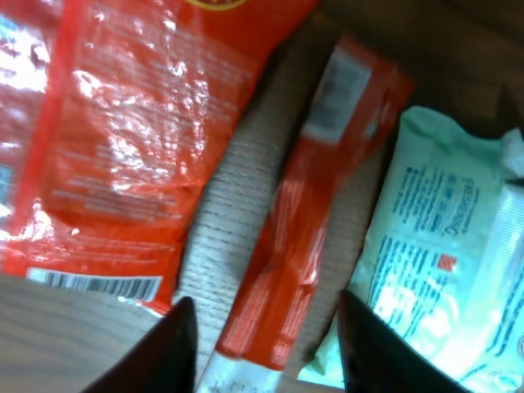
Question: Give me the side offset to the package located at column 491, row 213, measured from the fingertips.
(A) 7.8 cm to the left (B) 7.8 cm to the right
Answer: (B) 7.8 cm to the right

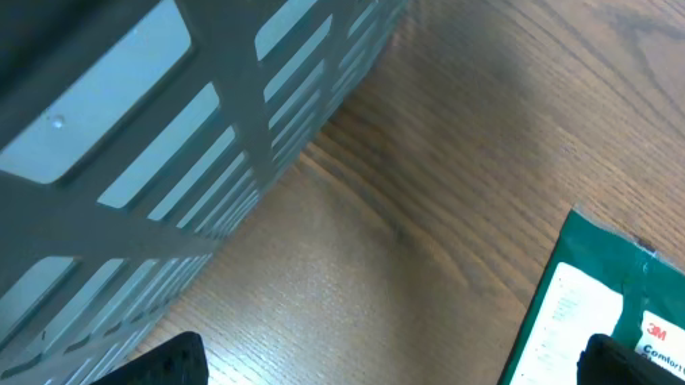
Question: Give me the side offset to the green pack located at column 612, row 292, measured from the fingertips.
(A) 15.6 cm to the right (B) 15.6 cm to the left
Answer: (A) 15.6 cm to the right

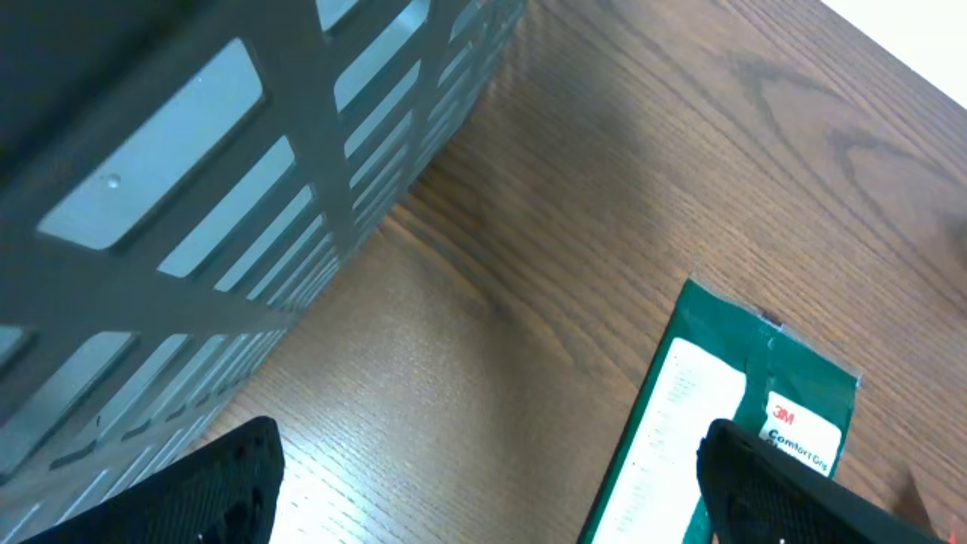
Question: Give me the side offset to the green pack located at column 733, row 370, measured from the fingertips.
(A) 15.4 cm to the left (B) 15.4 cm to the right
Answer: (B) 15.4 cm to the right

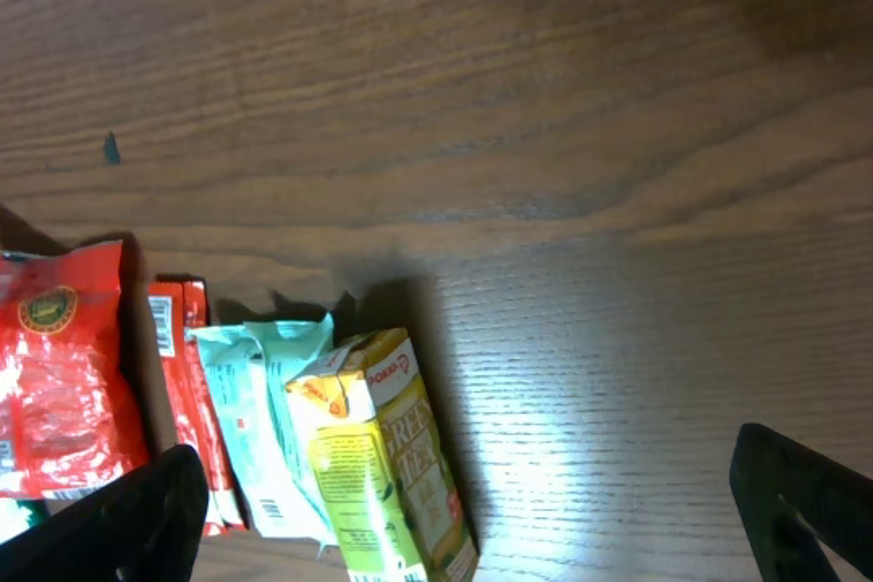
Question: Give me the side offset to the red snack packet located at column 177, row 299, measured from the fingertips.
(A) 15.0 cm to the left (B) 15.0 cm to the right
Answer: (A) 15.0 cm to the left

